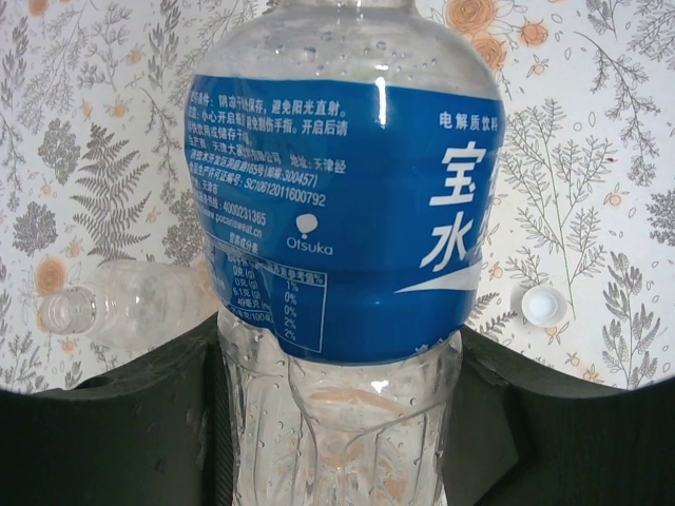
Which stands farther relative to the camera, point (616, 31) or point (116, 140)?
point (116, 140)

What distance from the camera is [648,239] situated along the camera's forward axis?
297 mm

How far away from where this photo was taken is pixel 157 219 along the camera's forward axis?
408 millimetres

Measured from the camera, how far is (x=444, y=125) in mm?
63

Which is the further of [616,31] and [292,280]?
[616,31]

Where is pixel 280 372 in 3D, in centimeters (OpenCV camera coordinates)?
(-1.1, 2.4, 8.2)

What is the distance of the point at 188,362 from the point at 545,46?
363 mm

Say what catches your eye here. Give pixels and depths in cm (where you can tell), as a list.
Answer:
- clear bottle (107, 306)
- loose cap (544, 306): 31.1 cm

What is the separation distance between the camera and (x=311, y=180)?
0.210ft

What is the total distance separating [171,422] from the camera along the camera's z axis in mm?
77

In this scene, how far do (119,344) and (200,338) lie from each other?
0.202 metres

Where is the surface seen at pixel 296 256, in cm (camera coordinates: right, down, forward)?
(-0.6, 0.0, 6.9)

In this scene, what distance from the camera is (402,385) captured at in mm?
80

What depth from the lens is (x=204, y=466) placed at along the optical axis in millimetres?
94

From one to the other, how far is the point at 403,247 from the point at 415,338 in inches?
0.75

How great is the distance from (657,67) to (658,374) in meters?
0.225

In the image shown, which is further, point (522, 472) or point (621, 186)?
point (621, 186)

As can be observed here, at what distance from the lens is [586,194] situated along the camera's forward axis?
0.310 m
